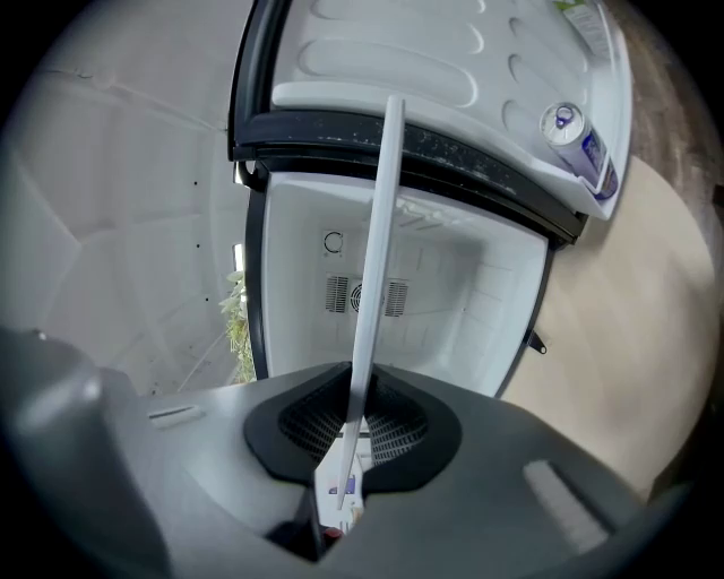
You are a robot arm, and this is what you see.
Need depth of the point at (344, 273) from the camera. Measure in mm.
About 400 millimetres.
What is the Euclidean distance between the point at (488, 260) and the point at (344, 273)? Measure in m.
I'd say 0.340 metres.
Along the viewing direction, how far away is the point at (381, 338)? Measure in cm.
The depth is 45.1 centimetres.
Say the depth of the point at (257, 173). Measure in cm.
The point at (257, 173) sits about 14.8 centimetres away.
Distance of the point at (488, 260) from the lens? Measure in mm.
The depth is 342 millimetres.
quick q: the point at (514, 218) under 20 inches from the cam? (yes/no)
yes
